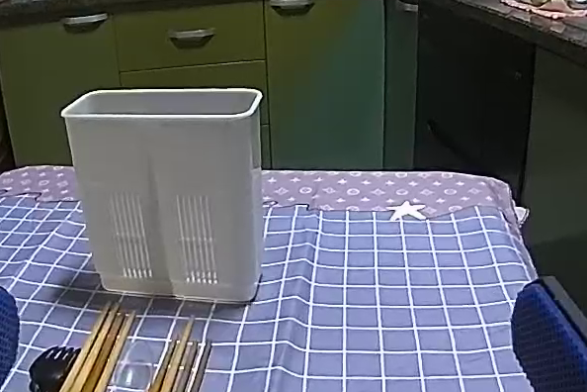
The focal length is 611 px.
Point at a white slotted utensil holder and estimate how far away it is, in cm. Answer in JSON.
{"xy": [170, 202], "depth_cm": 44.5}
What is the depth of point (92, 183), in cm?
45.2
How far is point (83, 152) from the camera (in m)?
0.44
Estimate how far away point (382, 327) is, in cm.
42.9
